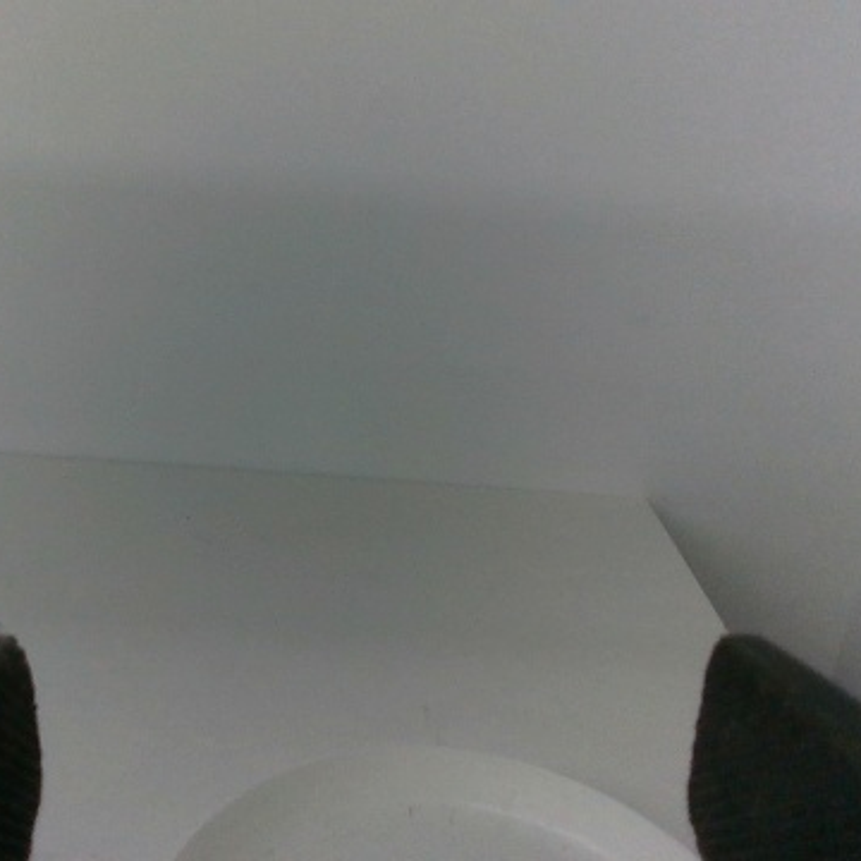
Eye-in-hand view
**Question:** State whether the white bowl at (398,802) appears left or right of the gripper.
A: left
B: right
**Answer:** B

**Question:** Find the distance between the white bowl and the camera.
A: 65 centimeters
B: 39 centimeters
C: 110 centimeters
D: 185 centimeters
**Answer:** B

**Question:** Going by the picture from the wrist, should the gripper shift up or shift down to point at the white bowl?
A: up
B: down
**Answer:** B

